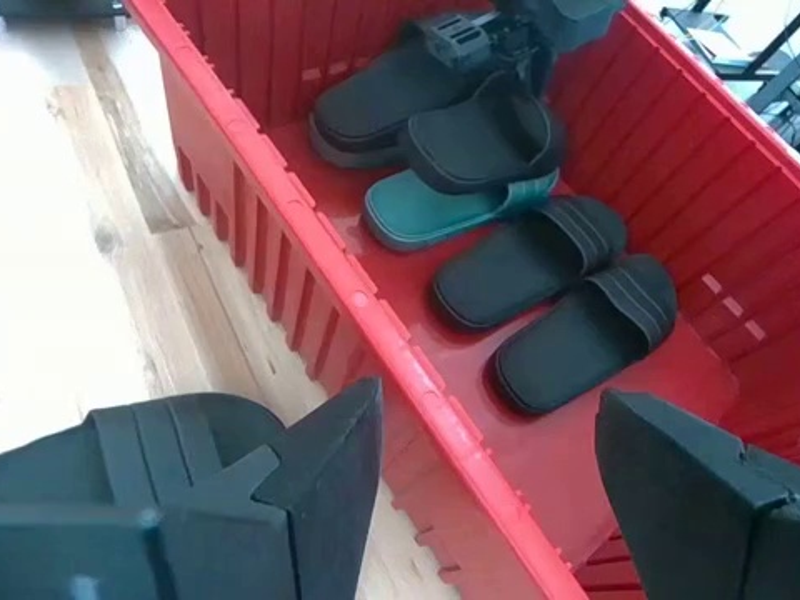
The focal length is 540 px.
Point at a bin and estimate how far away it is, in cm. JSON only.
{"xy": [799, 359], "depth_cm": 51.5}
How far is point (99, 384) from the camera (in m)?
0.402
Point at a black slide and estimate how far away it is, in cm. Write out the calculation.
Pixel: (607, 325)
Opposite edges: (562, 299), (609, 376)
Size in the image = √((609 − 562)² + (376 − 299)²) = 90 px
Real size ≈ 8.8 cm
Depth = focal length × real size / size in the image = 540 × 8.8 / 90 = 52.8 cm
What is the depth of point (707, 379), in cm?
58.5
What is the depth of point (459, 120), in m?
0.510
